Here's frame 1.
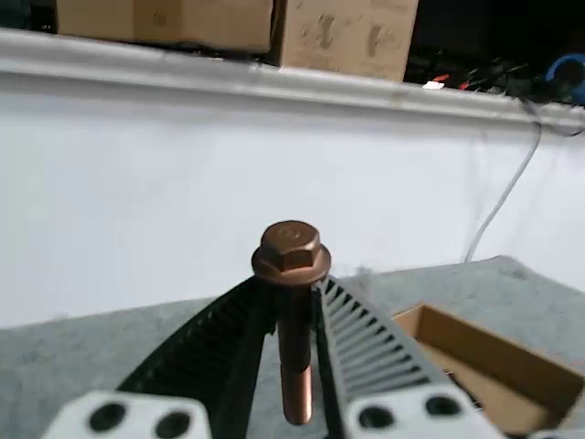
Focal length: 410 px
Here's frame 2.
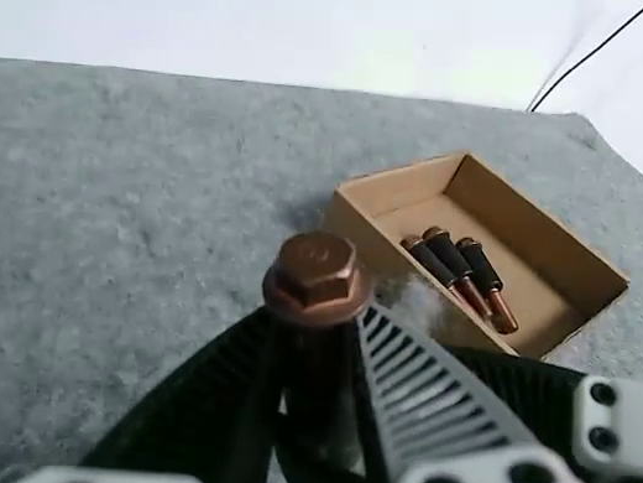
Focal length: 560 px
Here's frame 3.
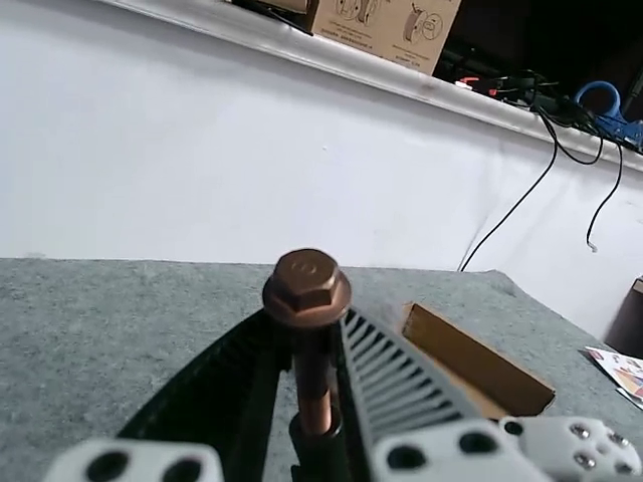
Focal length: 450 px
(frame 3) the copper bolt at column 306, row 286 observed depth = 111 millimeters
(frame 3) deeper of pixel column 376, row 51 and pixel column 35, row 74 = pixel column 376, row 51
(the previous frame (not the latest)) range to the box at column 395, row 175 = 387 millimeters
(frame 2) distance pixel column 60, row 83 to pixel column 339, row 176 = 208 millimeters
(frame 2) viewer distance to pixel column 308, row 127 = 459 millimeters
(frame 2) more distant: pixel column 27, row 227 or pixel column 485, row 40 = pixel column 485, row 40
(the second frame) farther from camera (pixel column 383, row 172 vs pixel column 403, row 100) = pixel column 403, row 100
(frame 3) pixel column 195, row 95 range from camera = 440 millimeters
